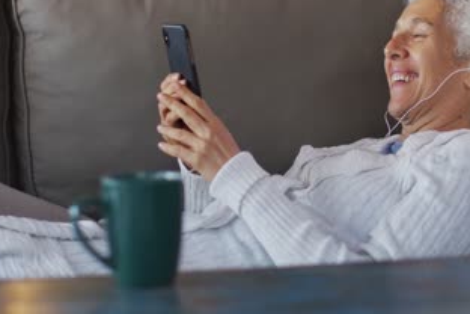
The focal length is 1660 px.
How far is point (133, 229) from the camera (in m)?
1.657
